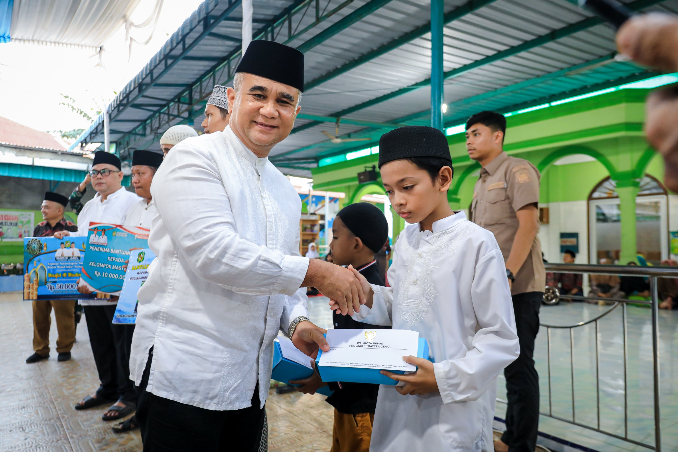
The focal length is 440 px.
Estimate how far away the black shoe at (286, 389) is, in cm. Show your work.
Edges: (275, 390), (296, 387)
Physical size parallel to the image plane ≈ 17.5 cm
Size in the image = √((296 - 275)² + (390 - 387)²) = 21 px
Distance = focal length × physical size / size in the image = 440 × 17.5 / 21 = 366.7 cm
